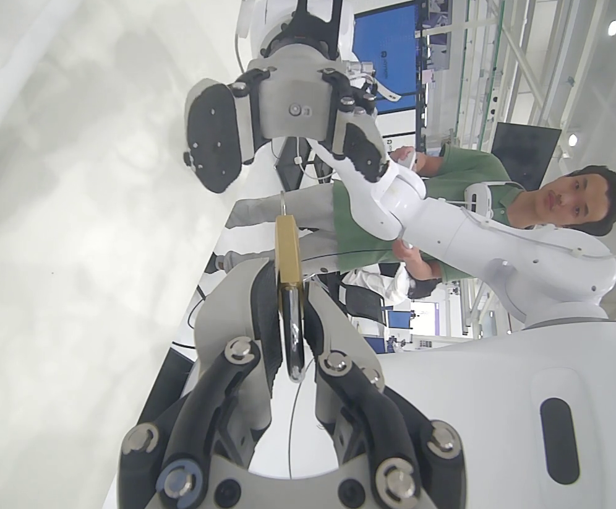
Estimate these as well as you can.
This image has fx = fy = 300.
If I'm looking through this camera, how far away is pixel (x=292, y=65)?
0.216 meters
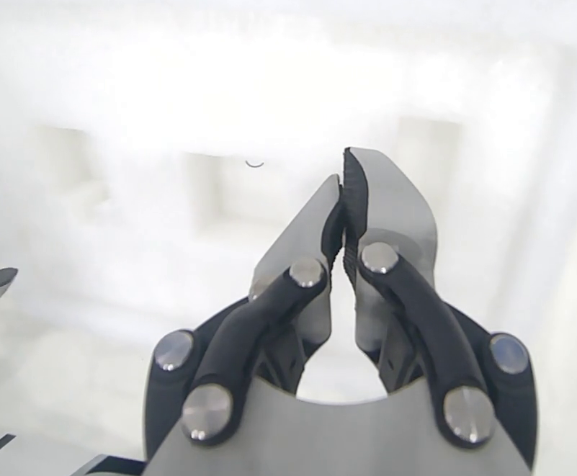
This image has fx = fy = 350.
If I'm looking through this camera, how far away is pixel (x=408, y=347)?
0.074 meters
